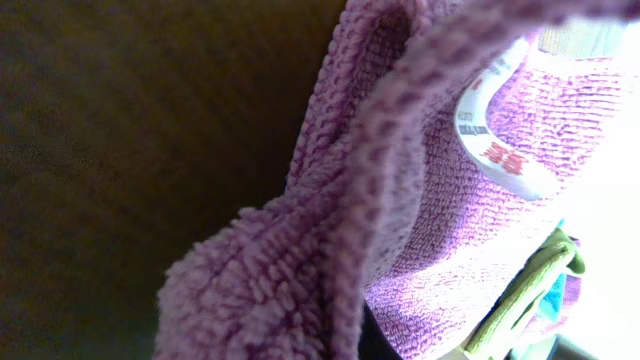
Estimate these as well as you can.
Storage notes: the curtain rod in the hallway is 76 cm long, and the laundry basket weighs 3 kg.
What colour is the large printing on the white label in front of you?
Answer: Red.
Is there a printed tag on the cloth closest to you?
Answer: Yes, a white tag with printing is attached to it.
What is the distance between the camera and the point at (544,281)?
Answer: 40.1 centimeters
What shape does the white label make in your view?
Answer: It bends in a curve, like a letter C.
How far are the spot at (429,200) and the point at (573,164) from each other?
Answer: 8.8 centimeters
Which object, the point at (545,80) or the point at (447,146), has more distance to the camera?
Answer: the point at (545,80)
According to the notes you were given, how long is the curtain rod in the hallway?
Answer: The curtain rod in the hallway is 76 cm long.
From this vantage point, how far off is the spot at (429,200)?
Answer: 14.2 centimeters
